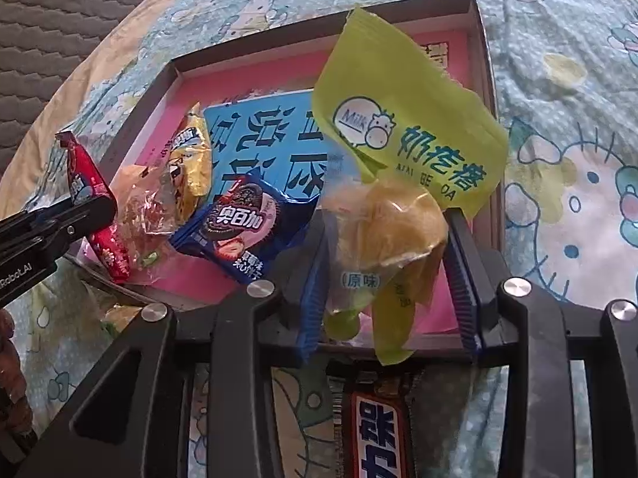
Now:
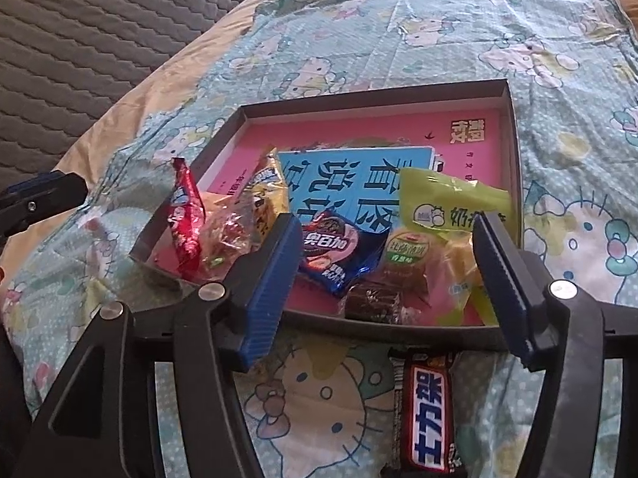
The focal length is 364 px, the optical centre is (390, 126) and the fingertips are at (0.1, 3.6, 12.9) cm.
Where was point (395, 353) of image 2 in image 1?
[334, 370]
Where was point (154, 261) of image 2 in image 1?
[85, 260]
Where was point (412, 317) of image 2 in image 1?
[352, 322]
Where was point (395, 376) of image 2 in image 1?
[333, 405]
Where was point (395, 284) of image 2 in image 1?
[327, 273]
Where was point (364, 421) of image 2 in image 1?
[306, 453]
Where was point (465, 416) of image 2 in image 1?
[433, 456]
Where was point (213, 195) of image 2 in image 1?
[139, 168]
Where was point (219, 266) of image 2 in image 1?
[155, 262]
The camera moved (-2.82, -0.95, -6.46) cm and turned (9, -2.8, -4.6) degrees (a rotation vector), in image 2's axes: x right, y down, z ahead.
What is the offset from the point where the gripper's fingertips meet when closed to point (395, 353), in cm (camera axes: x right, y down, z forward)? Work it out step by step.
Same point in image 1: (334, 370)
Lens distortion: large, but it has little effect on this depth
Corrected for the turn = (334, 370) rotated by (-9, 2.8, 4.6) degrees = (322, 455)
Disparity in y = 455 − 353 = 102 px
Pixels from centre = 455 − 126 = 329 px
Depth = (focal length × move down − pixels from centre × move ahead) ÷ disparity = (364 × (-0.95) − 329 × (-6.46)) ÷ 102 = (-345.8 − (-2125.34)) ÷ 102 = 1779.54 ÷ 102 = 17.4 cm
Right of the camera ≈ 0.3 cm
Down from the camera ≈ 12.6 cm
From the fingertips = (right, down, depth) − fingertips = (0.3, 12.6, 17.4) − (0.1, 3.6, 12.9) = (0.2, 9.0, 4.5) cm
Between the fingers? no
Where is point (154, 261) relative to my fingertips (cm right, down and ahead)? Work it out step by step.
Same point in image 1: (85, 260)
Lens distortion: too large to triangulate
Depth ≈ 25.2 cm
Right of the camera ≈ -20.5 cm
Down from the camera ≈ 11.8 cm
From the fingertips = (right, down, depth) − fingertips = (-20.5, 11.8, 25.2) − (0.1, 3.6, 12.9) = (-20.6, 8.2, 12.3) cm
Between the fingers? no
